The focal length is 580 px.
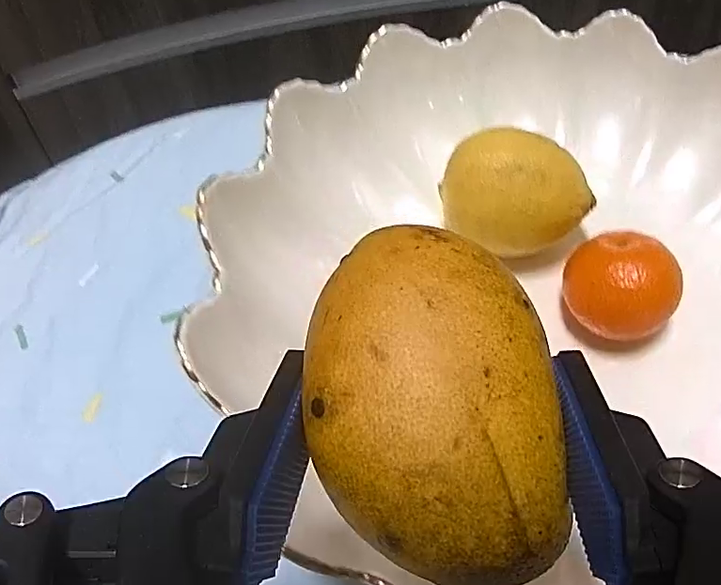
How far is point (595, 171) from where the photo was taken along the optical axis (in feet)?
0.873

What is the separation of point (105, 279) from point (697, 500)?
280mm

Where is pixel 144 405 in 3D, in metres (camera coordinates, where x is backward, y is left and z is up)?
(-0.238, 0.095, -0.051)

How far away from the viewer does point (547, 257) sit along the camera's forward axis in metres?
0.247

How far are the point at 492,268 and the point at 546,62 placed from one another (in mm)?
201

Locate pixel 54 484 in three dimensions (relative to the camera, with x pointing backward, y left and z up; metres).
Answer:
(-0.217, 0.134, -0.086)

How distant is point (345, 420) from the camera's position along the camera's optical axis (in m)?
0.096

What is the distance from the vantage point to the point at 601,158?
265mm

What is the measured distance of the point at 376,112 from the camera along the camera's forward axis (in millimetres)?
260

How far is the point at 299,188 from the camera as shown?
241 millimetres

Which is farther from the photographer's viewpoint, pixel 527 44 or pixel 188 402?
pixel 527 44

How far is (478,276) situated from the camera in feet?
0.344

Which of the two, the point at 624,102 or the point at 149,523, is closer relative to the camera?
the point at 149,523

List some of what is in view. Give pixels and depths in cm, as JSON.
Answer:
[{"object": "tangerine", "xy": [621, 284], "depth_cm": 19.4}, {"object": "mango", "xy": [433, 406], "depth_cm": 9.2}, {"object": "lemon", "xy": [515, 190], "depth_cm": 21.2}, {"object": "pale blue cloth", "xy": [62, 255], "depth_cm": 29.2}]

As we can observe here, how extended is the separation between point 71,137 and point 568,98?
0.592 m

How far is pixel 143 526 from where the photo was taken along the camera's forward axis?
0.231 ft

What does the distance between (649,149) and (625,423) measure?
21.4 cm

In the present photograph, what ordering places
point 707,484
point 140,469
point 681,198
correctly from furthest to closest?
point 681,198 → point 140,469 → point 707,484
